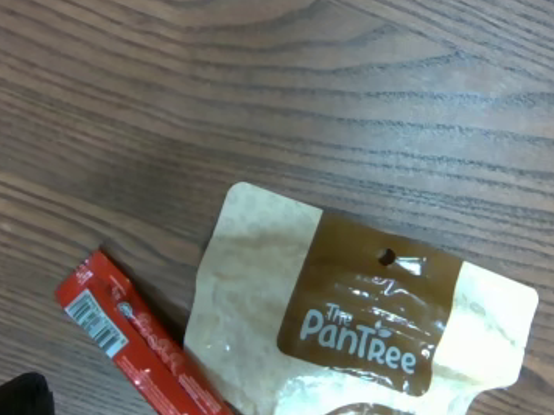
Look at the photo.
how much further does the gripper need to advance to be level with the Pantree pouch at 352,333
Looks like 10.6cm.
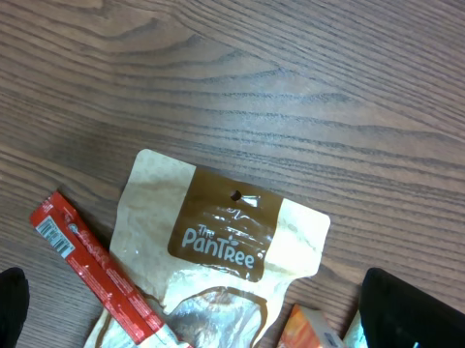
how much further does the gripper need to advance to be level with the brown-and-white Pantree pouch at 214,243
Looks like 10.6cm.
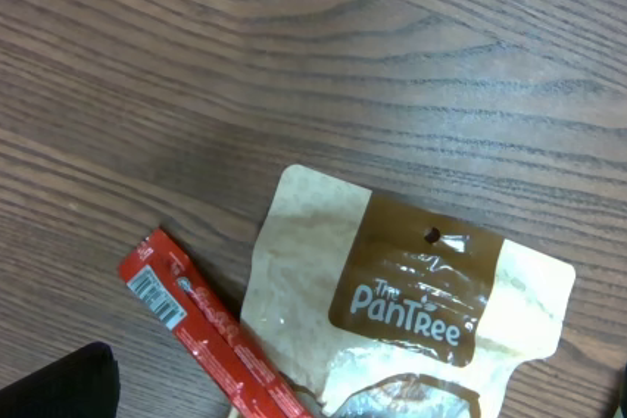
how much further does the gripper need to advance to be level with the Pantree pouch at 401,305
Looks like 10.6cm.
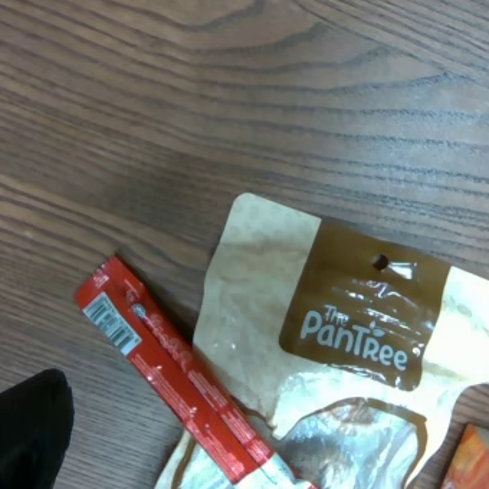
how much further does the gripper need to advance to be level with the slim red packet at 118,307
Looks like 12.1cm.
